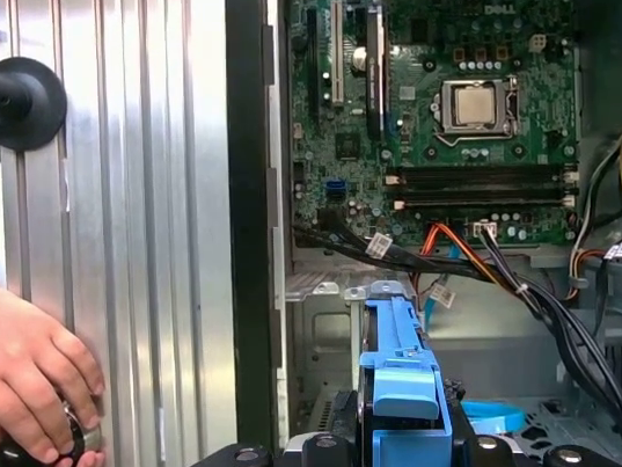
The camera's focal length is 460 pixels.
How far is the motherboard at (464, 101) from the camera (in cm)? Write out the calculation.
Real size ≈ 24.3 cm
Edge pixels: (291, 101), (575, 101)
Apparent size = 575 - 291 = 284 px
Distance = focal length × real size / apparent size = 460 × 24.3 / 284 = 39.4 cm
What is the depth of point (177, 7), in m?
0.41
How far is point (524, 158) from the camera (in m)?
0.39
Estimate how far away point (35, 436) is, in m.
0.37
